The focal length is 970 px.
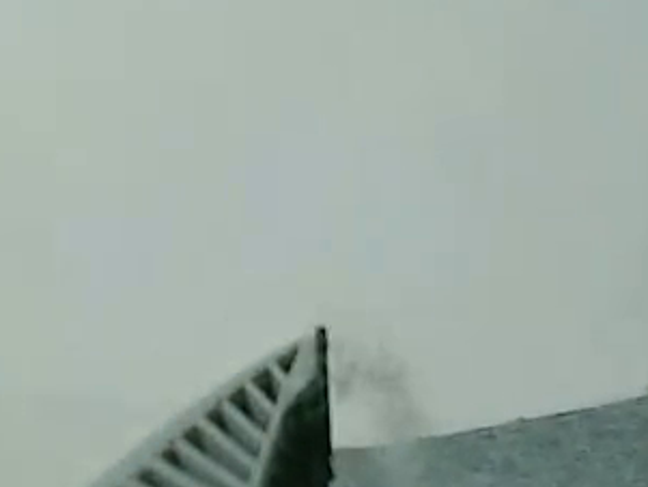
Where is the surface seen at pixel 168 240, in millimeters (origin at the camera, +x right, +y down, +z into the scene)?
(-84, -2, 543)

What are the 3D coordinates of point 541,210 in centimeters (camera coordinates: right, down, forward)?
(11.8, -1.8, 51.9)

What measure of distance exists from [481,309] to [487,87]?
0.125 meters

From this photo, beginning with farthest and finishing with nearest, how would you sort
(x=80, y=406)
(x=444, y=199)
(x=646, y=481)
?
(x=80, y=406) > (x=444, y=199) > (x=646, y=481)

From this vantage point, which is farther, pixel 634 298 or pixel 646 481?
pixel 634 298

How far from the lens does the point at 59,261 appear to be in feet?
1.810

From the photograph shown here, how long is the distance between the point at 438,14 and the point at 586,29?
7.8cm

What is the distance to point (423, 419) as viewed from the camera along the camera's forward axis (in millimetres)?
564

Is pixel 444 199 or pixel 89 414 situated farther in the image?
pixel 89 414

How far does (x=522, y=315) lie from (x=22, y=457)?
299 millimetres

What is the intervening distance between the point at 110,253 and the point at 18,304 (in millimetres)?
61

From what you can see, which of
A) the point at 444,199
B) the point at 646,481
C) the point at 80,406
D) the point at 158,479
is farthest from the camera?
the point at 80,406

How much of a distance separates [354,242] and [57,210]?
0.525 feet

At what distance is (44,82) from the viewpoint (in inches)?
20.48

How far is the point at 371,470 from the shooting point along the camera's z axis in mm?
548

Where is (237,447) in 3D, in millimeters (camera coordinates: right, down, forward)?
(-9, 21, 106)

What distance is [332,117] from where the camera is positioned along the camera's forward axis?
1.682 ft

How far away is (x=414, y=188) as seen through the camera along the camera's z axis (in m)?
0.521

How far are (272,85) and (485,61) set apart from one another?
0.368 feet

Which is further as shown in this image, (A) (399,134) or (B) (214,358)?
(B) (214,358)

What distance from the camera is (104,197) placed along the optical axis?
538 millimetres

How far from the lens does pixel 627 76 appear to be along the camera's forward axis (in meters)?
0.492

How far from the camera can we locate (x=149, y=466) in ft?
0.340
